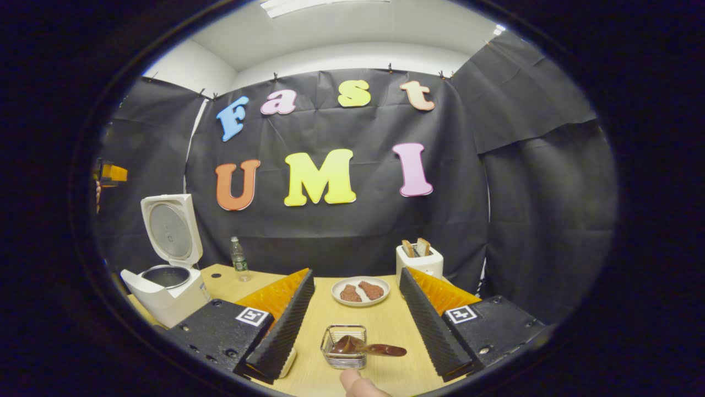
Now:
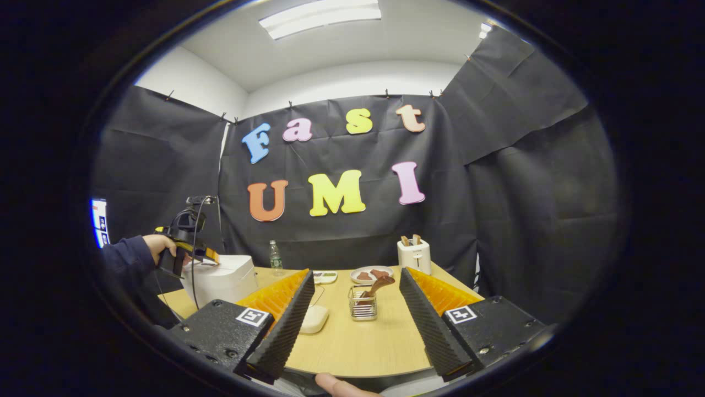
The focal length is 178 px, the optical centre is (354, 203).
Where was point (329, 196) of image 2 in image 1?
[310, 180]
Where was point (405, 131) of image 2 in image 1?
[410, 108]
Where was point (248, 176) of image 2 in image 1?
[218, 156]
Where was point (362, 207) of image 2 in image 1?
[352, 197]
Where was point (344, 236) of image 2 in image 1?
[326, 234]
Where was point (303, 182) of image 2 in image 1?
[278, 163]
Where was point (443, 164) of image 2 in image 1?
[454, 151]
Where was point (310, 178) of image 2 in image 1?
[288, 158]
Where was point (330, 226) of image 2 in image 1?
[310, 220]
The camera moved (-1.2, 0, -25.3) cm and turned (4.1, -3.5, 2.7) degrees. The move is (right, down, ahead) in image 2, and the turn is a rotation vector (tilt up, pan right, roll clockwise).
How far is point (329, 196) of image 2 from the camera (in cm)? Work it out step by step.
Match in image 1: (310, 180)
Lens distortion: small
With the camera's turn undone = (310, 180) rotated by (-4.1, 3.5, -2.7) degrees = (321, 195)
Parallax in x = 321 - 329 = -8 px, too small to triangulate
Depth by eye ≈ 113.0 cm
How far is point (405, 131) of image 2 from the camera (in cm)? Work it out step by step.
Match in image 1: (410, 108)
Lens distortion: too large to triangulate
Depth by eye ≈ 113.4 cm
